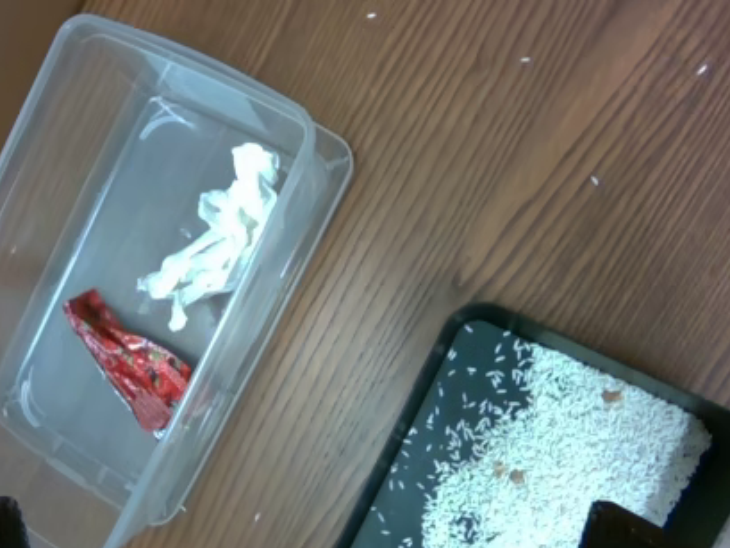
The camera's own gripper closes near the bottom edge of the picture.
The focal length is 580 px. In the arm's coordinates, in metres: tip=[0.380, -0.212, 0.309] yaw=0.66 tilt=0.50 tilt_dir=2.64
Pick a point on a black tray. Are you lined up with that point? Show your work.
Black tray: pixel (727, 464)
Spot straight below the gripper: (401, 379)
Offset right in the image ≈ 0.193 m
Offset up in the image ≈ -0.046 m
Image right, in the arm's axes = (cos(yaw), sin(yaw)) = (cos(0.66), sin(0.66)) = (0.790, 0.613)
Image up, in the arm's axes = (-sin(yaw), cos(yaw)) = (-0.613, 0.790)
Move = offset right × image right + offset up × image up = 0.193 × (0.790, 0.613) + (-0.046) × (-0.613, 0.790) = (0.181, 0.082) m
Goal = tip + move = (0.380, -0.212) + (0.181, 0.082) = (0.561, -0.130) m
Length of the move = √(0.181² + 0.082²) = 0.199 m
Lined up (within 0.02 m)? 0.199 ≥ 0.02, so no
